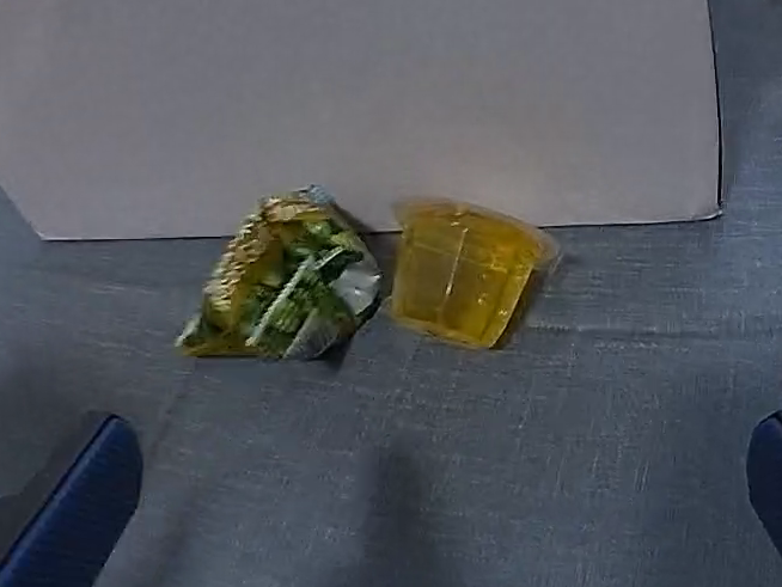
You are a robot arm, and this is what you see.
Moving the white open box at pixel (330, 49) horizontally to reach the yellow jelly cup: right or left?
right

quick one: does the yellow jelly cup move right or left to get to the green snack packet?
left

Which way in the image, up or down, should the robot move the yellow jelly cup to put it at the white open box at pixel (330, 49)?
up

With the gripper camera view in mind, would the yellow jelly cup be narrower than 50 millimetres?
yes

